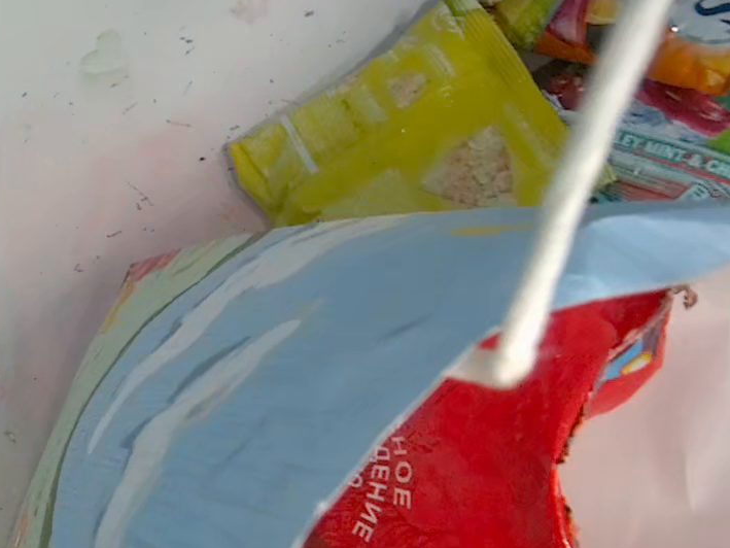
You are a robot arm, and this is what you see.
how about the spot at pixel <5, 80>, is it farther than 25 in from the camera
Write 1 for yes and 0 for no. 0
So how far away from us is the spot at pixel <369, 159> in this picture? About 15.4 in.
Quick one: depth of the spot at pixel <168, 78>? About 18.2 in.
